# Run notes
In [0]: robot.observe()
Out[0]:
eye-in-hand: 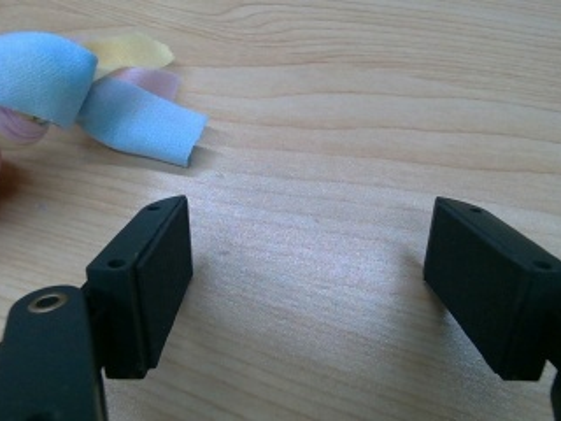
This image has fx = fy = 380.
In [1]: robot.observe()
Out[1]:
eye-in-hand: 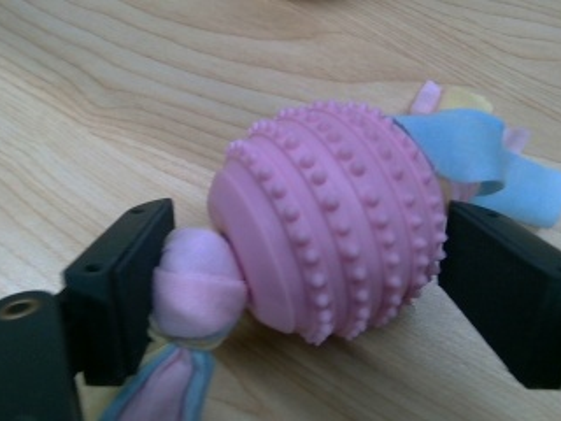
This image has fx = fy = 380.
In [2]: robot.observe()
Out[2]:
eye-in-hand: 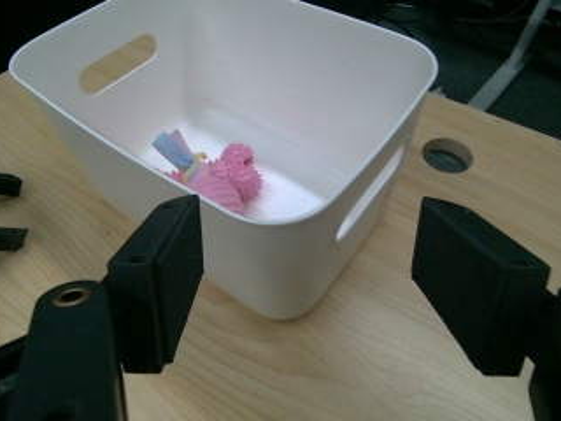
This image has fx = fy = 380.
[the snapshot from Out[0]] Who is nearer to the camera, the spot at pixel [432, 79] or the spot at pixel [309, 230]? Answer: The spot at pixel [309, 230].
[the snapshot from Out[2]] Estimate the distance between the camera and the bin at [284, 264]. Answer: ~20.1 cm.
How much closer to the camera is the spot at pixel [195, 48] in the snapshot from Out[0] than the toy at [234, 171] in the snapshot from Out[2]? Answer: 19.2 cm.
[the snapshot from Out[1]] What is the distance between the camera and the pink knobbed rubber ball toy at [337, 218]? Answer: ~6.9 cm.
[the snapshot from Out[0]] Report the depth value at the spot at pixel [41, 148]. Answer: ~12.4 cm.
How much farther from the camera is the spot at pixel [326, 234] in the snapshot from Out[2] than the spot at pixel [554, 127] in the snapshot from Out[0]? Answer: 7.0 cm.
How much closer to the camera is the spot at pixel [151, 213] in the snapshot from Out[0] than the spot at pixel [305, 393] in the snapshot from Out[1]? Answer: 3.1 cm.
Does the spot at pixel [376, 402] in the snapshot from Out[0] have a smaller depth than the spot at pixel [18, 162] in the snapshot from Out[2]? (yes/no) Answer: Yes.
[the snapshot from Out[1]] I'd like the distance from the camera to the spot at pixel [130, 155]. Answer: ~13.6 cm.
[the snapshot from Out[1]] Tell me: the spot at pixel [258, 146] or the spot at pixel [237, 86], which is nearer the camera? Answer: The spot at pixel [258, 146].
